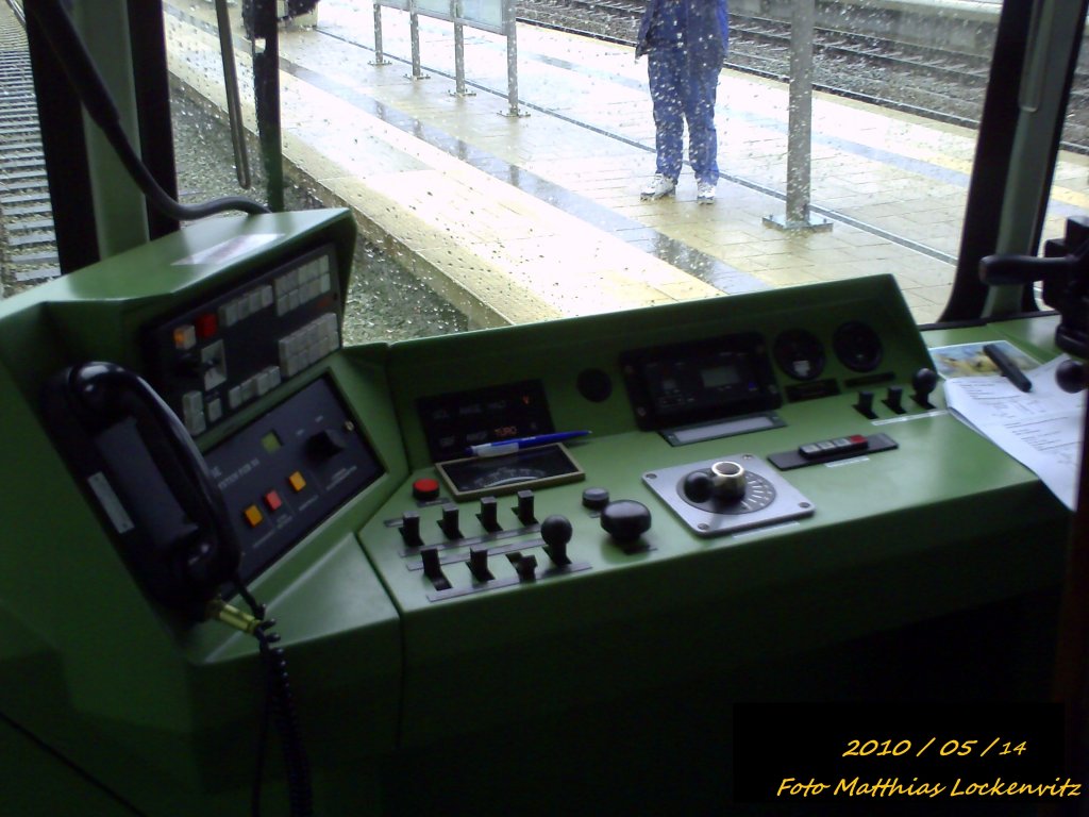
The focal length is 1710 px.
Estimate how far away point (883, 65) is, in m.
2.284
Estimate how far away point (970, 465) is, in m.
1.817
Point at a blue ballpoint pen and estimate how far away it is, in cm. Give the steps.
Position in the image: (520, 444)
Edges: (468, 452), (588, 432)
Apparent size = √((588 - 468)² + (452 - 432)²) = 122 px
Actual size ≈ 12.9 cm
Depth = focal length · actual size / apparent size = 1710 · 12.9 / 122 = 180.8 cm
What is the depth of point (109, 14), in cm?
163.7
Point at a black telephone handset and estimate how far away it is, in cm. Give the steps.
Position in the image: (145, 482)
Edges: (76, 366), (213, 597)
Apparent size = √((213 - 76)² + (597 - 366)²) = 269 px
Actual size ≈ 22.9 cm
Depth = focal length · actual size / apparent size = 1710 · 22.9 / 269 = 145.6 cm
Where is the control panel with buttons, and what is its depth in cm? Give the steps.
Position in the image: (289, 471)
Edges: (239, 572), (342, 402)
Apparent size = √((342 - 239)² + (572 - 402)²) = 199 px
Actual size ≈ 19.2 cm
Depth = focal length · actual size / apparent size = 1710 · 19.2 / 199 = 165.0 cm
